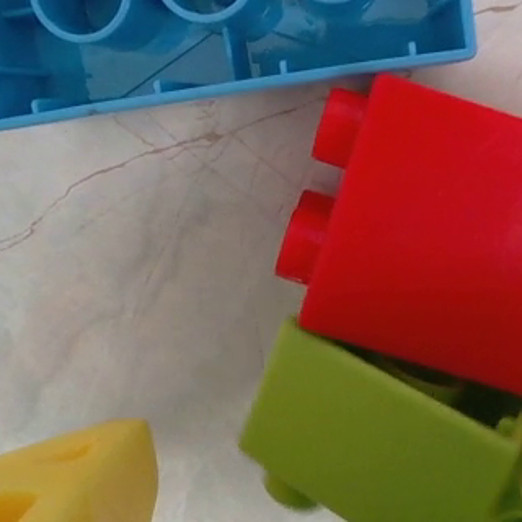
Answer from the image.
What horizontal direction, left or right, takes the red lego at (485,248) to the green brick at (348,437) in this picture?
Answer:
Left
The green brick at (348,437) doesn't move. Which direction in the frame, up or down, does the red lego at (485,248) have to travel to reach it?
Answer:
Down
